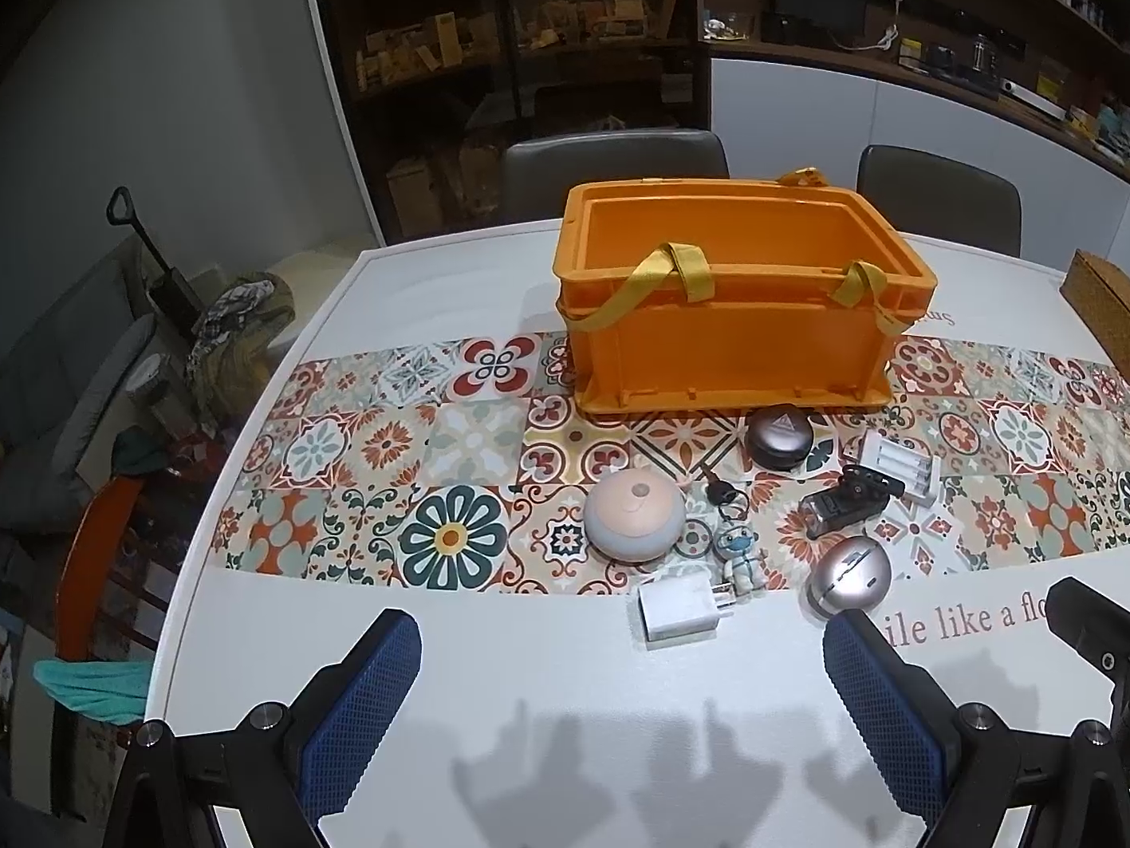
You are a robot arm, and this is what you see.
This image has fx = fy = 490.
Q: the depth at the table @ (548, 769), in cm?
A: 26.4 cm
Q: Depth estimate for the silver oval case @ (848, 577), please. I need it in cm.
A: 29.5 cm
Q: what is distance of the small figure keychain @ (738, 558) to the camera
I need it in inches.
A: 12.7 in
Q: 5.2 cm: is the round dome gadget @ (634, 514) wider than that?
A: yep
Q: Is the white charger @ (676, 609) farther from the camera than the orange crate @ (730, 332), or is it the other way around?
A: the orange crate
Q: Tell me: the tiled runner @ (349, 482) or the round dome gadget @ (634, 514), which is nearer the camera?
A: the round dome gadget
